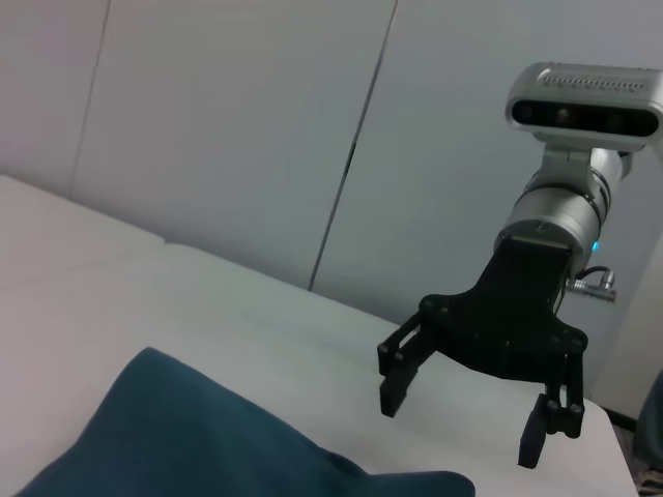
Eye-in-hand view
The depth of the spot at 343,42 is 82 cm.
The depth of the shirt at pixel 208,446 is 42 cm.
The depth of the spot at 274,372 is 58 cm.
